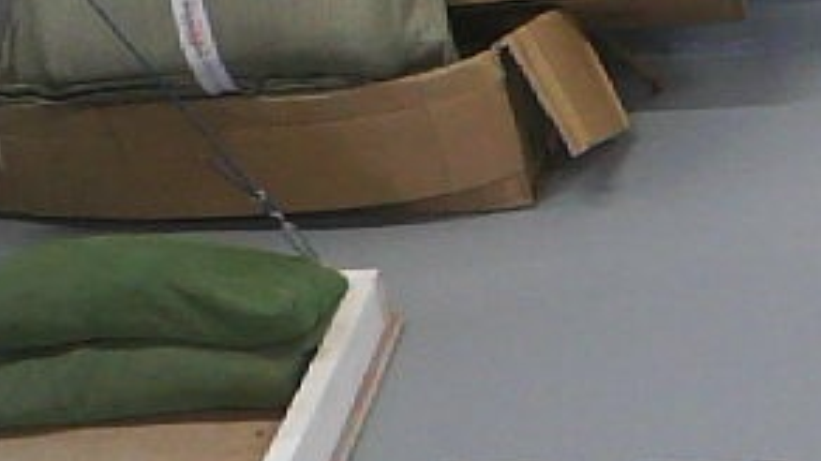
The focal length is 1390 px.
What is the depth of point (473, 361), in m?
1.733
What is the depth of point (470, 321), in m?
1.811
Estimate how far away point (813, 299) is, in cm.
176.4
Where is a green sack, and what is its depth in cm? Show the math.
Location: (97, 288)
Edge pixels: (137, 236), (138, 338)
Span in pixels = √((138 - 137)² + (338 - 236)²) = 102 px
Actual span ≈ 12.5 cm
Distance from the camera = focal length × actual span / span in pixels = 1390 × 12.5 / 102 = 170.3 cm
